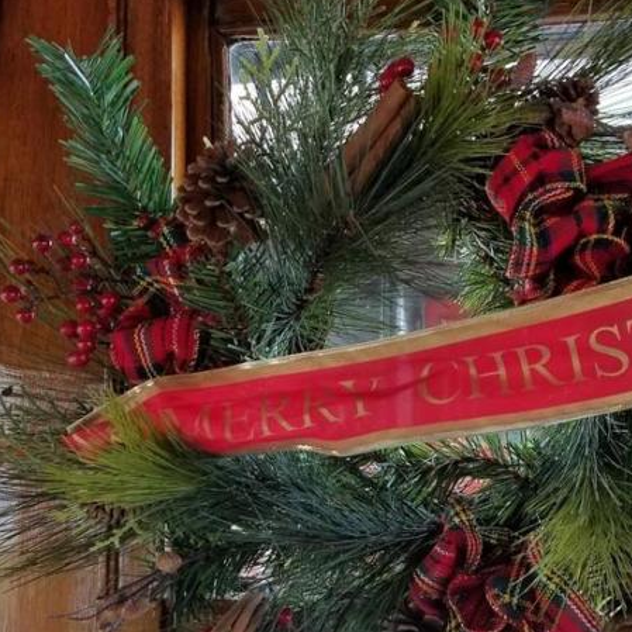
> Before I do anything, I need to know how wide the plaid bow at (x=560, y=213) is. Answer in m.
0.096 m.
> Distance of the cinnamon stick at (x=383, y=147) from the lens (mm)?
814 mm.
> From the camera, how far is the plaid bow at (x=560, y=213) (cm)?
81.8 cm.
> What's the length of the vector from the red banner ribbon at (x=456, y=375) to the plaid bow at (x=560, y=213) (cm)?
11.8 cm.
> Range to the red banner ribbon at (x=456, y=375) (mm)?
809 mm.
